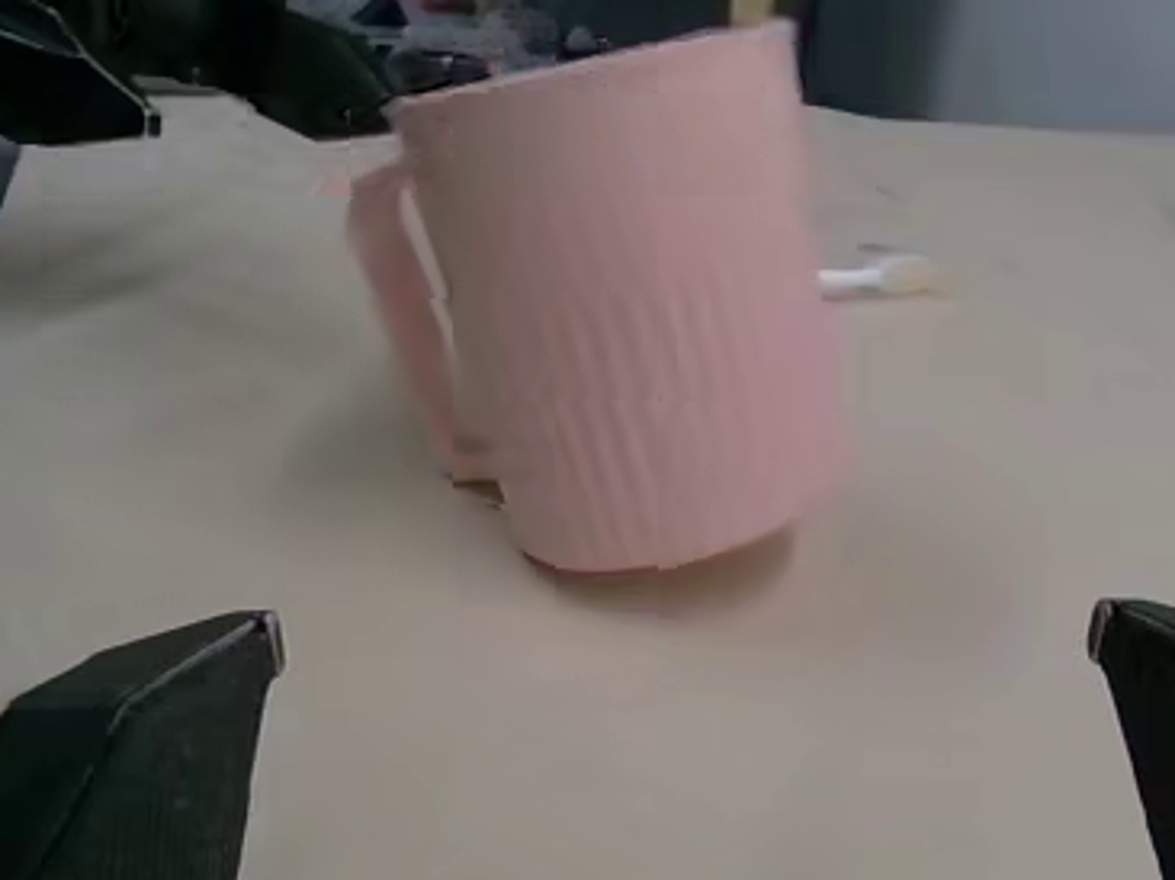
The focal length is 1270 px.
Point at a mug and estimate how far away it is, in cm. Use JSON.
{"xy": [634, 364], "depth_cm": 23.9}
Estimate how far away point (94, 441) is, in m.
0.308
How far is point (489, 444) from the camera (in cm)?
26.6
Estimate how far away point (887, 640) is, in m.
0.265
